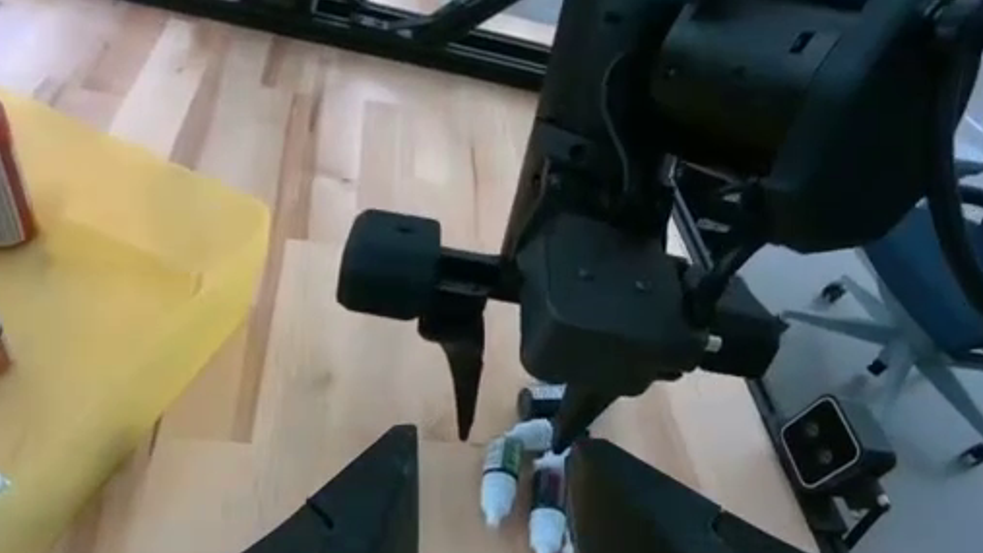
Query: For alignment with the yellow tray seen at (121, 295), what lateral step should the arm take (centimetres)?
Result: left 19.0
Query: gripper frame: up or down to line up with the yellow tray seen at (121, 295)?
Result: down
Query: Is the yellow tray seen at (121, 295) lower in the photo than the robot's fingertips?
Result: no
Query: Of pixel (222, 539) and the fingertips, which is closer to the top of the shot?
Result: the fingertips
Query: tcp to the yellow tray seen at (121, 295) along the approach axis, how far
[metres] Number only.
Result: 0.238
